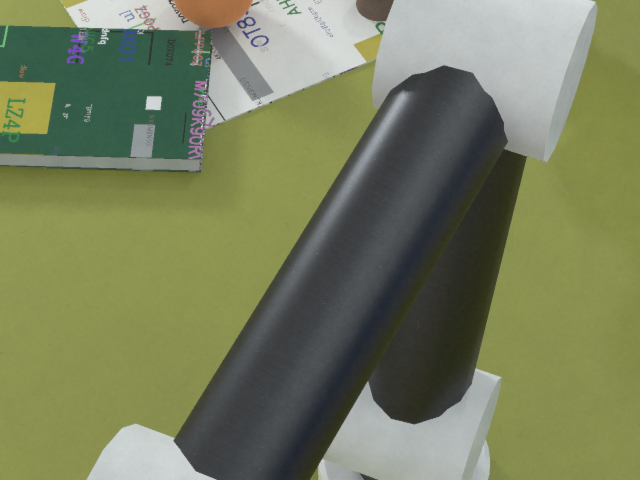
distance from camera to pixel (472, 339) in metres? 1.052 metres
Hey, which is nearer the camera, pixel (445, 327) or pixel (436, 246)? pixel (436, 246)
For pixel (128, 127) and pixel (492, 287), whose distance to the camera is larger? pixel (128, 127)
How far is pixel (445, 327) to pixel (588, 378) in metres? 0.277 metres
